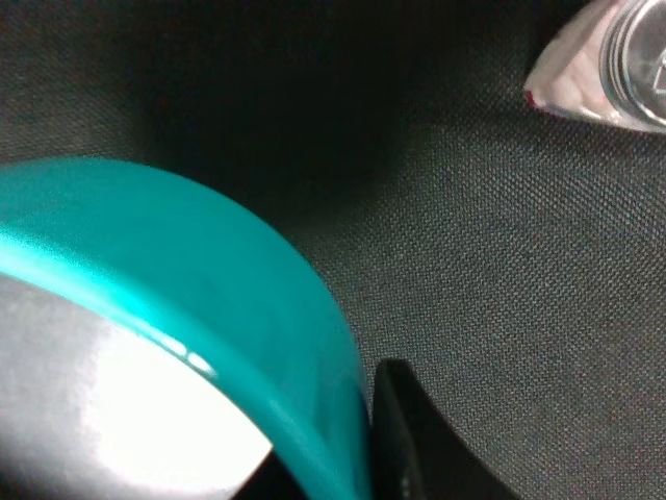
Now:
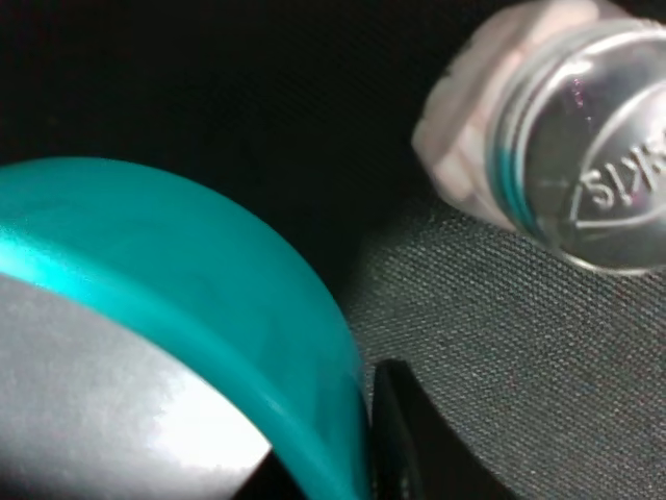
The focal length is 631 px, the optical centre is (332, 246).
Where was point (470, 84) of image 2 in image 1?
[585, 28]
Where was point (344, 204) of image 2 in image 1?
[464, 134]
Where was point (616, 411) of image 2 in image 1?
[657, 330]
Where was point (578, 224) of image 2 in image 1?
[657, 91]
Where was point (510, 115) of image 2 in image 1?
[621, 27]
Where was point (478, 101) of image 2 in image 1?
[594, 31]
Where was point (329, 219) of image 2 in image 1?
[450, 144]
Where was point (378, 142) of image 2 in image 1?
[496, 87]
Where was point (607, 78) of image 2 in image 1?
out of view
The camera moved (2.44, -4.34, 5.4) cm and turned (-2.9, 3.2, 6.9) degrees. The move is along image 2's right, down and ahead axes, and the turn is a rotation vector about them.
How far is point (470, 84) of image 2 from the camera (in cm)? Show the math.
In image 1: (585, 28)
Lens distortion: small
Without the rotation = (585, 28) rotated by (2.9, -3.2, -6.9) degrees = (520, -31)
Disparity in y = -31 - 84 = -115 px
Pixels from centre = -31 - 246 = -277 px
Depth = (focal length · move down - pixels from centre · move ahead) / disparity = (631 · (-4.34) - (-277) · 5.4) / (-115) = (-2738.54 - (-1495.8)) / (-115) = -1242.74 / (-115) = 10.8 cm
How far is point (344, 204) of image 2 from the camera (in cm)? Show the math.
In image 1: (464, 134)
Lens distortion: small
Without the rotation = (464, 134) rotated by (2.9, -3.2, -6.9) degrees = (413, 89)
Disparity in y = 89 - 204 = -115 px
Pixels from centre = 89 - 246 = -157 px
Depth = (focal length · move down - pixels from centre · move ahead) / disparity = (631 · (-4.34) - (-157) · 5.4) / (-115) = (-2738.54 - (-847.8)) / (-115) = -1890.74 / (-115) = 16.4 cm
